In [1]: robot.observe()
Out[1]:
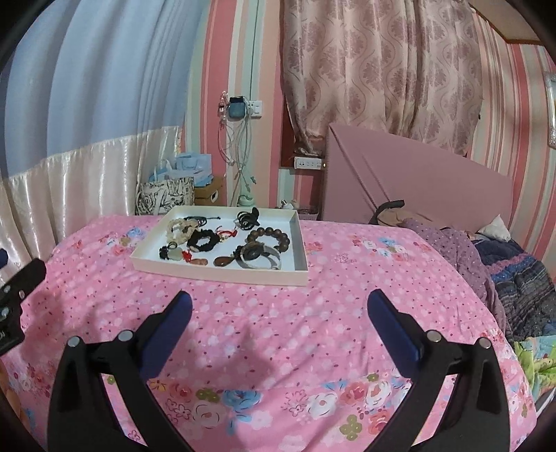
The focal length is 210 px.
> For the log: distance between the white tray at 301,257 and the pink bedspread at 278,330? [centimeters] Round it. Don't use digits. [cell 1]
sixteen centimetres
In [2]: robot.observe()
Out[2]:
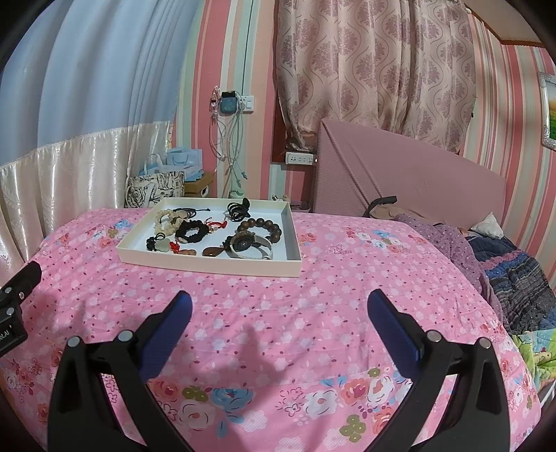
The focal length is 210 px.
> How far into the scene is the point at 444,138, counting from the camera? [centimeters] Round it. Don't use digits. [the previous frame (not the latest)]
one hundred centimetres
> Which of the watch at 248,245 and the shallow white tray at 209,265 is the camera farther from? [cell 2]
the watch
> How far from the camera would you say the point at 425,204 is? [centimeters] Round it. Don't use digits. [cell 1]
one hundred nine centimetres
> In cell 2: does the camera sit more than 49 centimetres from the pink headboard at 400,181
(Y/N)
Y
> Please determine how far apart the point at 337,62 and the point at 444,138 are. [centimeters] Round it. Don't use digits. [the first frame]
eighty-six centimetres
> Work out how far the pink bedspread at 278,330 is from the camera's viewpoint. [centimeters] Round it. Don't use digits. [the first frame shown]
twenty-seven centimetres
